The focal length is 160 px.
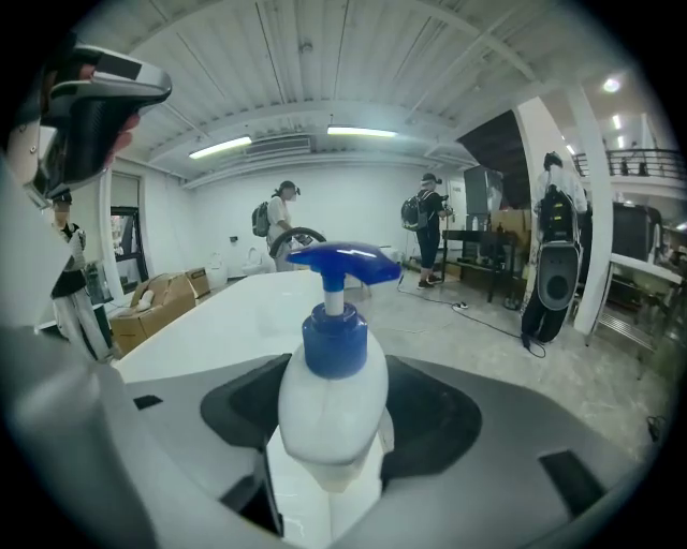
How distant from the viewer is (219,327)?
0.579 m

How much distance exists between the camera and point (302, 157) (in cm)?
259.5

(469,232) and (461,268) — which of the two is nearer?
(469,232)

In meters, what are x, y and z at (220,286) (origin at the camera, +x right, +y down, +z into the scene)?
(-2.657, 0.202, 3.063)

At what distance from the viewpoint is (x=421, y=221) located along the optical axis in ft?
6.142

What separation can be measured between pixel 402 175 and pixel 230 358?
14.000ft

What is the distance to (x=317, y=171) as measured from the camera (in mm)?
3050

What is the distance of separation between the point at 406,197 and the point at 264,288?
370.6 cm

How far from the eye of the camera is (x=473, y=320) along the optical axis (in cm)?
125.3

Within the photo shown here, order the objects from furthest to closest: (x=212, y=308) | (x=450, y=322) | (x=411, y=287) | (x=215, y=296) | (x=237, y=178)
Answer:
(x=237, y=178), (x=411, y=287), (x=450, y=322), (x=215, y=296), (x=212, y=308)

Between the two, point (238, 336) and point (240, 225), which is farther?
point (240, 225)

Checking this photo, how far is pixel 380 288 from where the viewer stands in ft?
7.716

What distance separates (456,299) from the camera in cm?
171.5

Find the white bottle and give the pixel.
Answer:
[330, 407]

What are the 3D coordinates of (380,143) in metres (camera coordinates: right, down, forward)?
(0.805, -2.768, 2.691)

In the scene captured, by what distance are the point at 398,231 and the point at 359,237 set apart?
0.979 metres

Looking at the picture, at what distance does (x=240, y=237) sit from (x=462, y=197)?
569.3cm

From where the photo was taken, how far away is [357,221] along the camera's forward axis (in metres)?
3.422
